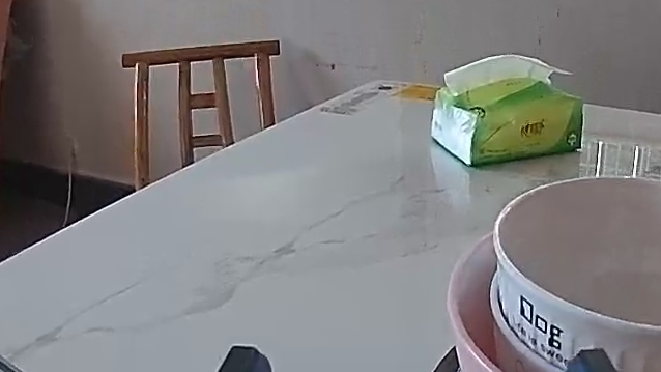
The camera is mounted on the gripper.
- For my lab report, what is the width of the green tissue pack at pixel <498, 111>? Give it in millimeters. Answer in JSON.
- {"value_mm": 104}
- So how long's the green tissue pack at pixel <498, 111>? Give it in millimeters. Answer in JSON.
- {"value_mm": 147}
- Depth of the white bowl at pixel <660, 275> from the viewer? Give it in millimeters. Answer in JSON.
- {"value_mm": 238}
